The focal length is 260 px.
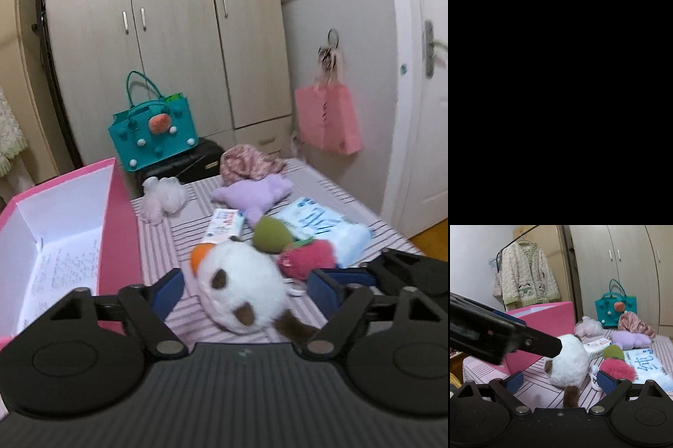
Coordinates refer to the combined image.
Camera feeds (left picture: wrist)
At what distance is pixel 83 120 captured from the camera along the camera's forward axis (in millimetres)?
845

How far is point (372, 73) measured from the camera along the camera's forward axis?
2.121ft

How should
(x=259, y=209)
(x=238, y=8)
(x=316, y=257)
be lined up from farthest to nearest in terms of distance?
1. (x=238, y=8)
2. (x=259, y=209)
3. (x=316, y=257)

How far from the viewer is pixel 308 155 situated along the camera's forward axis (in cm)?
119.9

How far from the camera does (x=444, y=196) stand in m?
0.941

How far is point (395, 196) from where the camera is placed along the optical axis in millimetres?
843

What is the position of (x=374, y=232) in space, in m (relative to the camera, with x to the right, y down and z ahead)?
(0.193, 0.013, 0.293)

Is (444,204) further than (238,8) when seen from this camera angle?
Yes

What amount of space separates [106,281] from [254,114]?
115.1 centimetres

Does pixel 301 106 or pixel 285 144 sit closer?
pixel 301 106

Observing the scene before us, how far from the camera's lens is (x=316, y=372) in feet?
0.158

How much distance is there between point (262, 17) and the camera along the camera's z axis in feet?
2.879

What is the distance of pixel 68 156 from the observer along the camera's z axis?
3.563ft

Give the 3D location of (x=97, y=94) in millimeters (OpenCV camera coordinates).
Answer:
(-503, -488, 818)

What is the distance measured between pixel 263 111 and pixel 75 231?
1051 millimetres

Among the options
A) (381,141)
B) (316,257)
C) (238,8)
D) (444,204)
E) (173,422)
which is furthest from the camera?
(444,204)

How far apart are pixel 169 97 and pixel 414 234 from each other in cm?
130.2

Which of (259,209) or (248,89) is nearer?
(259,209)

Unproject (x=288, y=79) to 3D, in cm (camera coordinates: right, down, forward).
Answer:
(30.9, -71.6, 110.3)

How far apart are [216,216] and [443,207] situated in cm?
134.0

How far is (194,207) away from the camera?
0.403 m

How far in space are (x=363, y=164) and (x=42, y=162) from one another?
4.519ft

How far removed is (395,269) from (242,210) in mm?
215
